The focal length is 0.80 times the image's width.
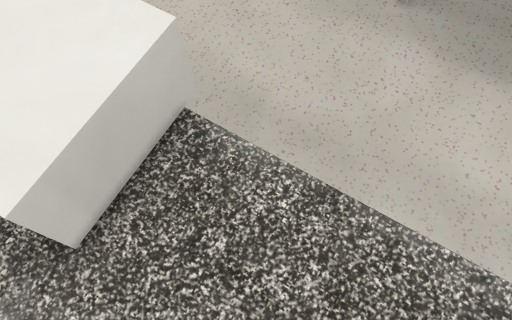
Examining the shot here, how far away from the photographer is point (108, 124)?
66.0 centimetres

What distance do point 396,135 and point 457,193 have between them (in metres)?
0.350

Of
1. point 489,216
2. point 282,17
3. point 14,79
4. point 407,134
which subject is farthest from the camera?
point 282,17

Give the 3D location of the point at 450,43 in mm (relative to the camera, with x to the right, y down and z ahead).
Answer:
(955, -572, 2018)

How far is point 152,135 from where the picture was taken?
2.638ft

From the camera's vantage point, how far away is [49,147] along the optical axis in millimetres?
595

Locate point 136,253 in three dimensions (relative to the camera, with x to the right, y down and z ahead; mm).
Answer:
(-218, 171, 750)

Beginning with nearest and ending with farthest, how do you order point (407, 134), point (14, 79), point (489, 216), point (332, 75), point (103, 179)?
1. point (14, 79)
2. point (103, 179)
3. point (489, 216)
4. point (407, 134)
5. point (332, 75)

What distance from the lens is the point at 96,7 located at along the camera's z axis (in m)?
0.696

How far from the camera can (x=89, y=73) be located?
64.3cm

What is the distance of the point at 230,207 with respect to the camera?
0.778m

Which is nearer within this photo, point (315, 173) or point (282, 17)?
point (315, 173)

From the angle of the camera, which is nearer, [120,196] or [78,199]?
[78,199]

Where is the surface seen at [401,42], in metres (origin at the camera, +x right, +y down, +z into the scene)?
(0.719, -0.581, 2.031)

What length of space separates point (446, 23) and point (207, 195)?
1818mm

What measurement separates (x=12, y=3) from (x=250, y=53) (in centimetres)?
141.4

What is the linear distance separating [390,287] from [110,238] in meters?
0.511

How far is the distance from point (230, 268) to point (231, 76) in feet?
4.575

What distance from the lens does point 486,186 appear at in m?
1.727

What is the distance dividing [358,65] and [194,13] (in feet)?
2.923

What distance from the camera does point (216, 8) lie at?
2.161m

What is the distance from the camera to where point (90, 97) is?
62.6 cm

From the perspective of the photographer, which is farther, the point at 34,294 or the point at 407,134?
the point at 407,134
